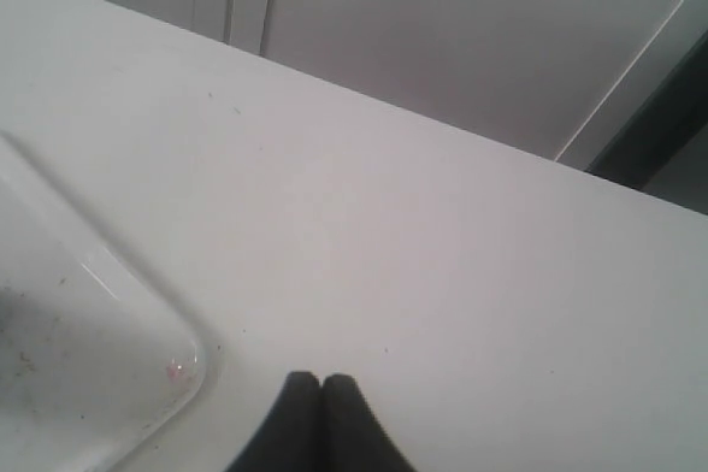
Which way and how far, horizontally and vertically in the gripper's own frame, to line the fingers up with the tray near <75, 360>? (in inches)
It's 5.2 inches to the left and 3.6 inches down in the gripper's frame.

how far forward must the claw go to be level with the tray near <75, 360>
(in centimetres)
Approx. 18.8 centimetres.

